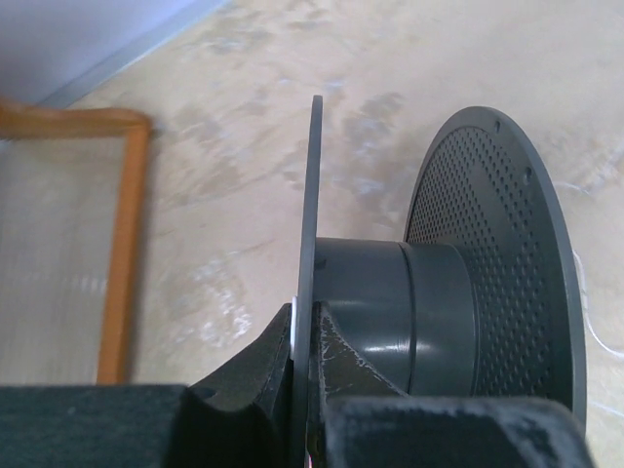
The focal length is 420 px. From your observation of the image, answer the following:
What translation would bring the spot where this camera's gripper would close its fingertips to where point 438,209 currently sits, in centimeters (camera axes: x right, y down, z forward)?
(6.1, -3.8, 4.6)

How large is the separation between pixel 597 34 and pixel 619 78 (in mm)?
44

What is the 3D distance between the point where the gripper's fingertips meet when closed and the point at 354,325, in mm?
18

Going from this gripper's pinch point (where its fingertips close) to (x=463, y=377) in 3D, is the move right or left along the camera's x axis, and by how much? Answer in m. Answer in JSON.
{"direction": "right", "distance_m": 0.056}

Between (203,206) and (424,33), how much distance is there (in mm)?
256

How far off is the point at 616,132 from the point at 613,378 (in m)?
0.196

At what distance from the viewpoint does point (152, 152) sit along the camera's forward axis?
0.408m

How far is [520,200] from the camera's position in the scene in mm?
129

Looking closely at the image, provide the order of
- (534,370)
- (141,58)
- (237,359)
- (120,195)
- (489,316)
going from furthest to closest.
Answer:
(141,58) → (120,195) → (489,316) → (534,370) → (237,359)

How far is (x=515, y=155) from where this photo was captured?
0.439ft

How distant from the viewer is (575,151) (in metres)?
0.335

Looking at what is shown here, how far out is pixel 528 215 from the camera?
124mm

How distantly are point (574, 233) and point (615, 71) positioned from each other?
145 mm

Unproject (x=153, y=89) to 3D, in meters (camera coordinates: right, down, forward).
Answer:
(-0.156, -0.143, 0.421)

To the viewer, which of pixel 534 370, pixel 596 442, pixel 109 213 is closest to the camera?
pixel 534 370

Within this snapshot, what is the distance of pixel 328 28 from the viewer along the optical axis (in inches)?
15.62

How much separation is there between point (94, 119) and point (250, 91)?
142 millimetres

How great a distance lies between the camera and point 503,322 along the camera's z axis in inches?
5.18

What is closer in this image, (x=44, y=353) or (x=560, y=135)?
(x=560, y=135)

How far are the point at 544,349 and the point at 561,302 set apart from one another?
0.014 m

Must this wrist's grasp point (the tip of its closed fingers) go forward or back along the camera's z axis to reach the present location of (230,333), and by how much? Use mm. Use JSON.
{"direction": "forward", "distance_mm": 215}

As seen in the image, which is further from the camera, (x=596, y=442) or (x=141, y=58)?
(x=141, y=58)

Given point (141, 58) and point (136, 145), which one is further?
point (141, 58)

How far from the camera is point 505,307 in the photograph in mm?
133

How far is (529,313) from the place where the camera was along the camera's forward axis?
0.391 ft

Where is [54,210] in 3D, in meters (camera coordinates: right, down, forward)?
(-0.251, -0.023, 0.416)

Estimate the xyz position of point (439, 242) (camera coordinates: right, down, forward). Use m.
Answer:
(0.058, 0.004, 0.188)
